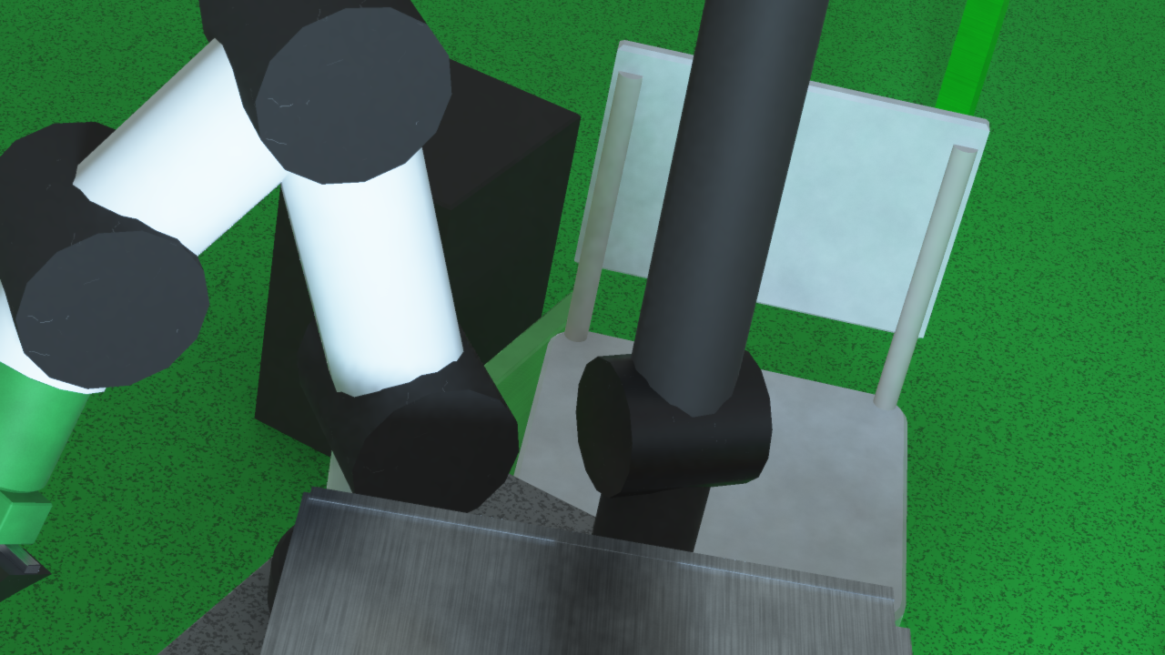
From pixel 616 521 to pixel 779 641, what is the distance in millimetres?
312

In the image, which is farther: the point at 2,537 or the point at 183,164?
the point at 2,537

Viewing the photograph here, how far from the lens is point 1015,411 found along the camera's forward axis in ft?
11.381

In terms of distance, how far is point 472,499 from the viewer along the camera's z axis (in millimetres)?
1360

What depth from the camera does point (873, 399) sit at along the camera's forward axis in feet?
8.557

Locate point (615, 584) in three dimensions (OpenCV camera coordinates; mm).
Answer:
(17, 130, 1094)

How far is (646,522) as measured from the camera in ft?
4.490

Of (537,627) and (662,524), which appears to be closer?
(537,627)

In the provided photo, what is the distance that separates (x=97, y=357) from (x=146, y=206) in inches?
3.82

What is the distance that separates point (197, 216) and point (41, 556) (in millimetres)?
1709

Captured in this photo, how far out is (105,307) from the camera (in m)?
1.215

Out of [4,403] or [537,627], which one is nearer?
[537,627]

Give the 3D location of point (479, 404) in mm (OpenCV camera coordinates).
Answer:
(-63, 47, 1314)

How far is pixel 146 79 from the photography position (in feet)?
12.640

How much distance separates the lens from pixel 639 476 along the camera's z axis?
4.331ft

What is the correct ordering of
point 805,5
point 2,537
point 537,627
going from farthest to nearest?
point 2,537, point 805,5, point 537,627

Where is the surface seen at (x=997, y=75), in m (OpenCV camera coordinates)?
(0.856, -0.519, 4.470)

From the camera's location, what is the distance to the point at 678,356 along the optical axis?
1299mm

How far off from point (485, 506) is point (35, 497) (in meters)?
0.391

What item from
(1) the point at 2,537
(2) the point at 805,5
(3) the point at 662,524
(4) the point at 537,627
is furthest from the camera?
(3) the point at 662,524

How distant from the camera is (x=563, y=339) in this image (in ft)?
8.524

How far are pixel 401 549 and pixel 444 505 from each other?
26.6 cm

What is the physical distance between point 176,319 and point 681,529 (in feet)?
1.155
